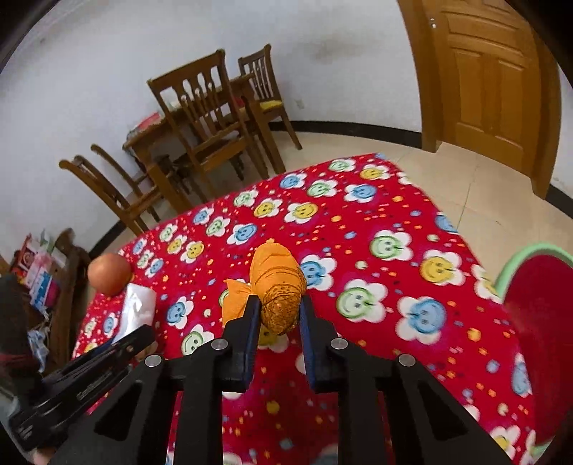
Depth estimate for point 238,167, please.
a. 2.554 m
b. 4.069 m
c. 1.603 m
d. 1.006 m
c. 1.603 m

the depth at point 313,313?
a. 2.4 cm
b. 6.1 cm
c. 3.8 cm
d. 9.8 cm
d. 9.8 cm

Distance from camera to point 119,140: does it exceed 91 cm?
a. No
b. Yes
b. Yes

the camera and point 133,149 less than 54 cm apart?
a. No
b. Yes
a. No

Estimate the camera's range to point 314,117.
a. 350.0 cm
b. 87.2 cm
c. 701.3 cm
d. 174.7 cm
d. 174.7 cm

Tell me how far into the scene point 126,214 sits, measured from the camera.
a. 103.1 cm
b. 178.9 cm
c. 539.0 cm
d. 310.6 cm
a. 103.1 cm

